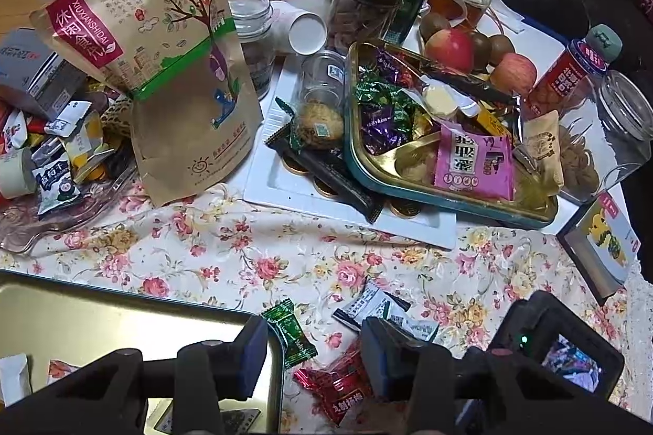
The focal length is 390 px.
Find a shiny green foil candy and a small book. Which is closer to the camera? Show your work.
Shiny green foil candy: pixel (298, 350), depth ≈ 33.2 cm
Small book: pixel (601, 241), depth ≈ 43.2 cm
Comparison: 33.2 < 43.2
Answer: shiny green foil candy
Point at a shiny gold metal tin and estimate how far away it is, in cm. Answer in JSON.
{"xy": [42, 319], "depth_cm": 29.2}
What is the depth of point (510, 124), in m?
0.437
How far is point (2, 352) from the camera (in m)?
0.268
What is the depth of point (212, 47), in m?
0.316
